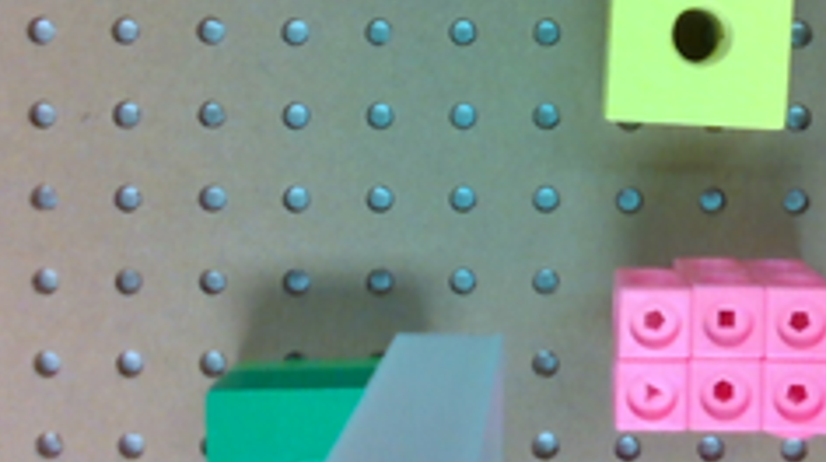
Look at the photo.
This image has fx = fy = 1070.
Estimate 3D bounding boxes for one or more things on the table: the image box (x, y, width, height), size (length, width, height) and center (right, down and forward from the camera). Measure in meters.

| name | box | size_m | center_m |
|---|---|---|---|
| pink block | [676, 259, 90, 98] | [0.022, 0.020, 0.041] | [0.087, 0.019, 0.303] |

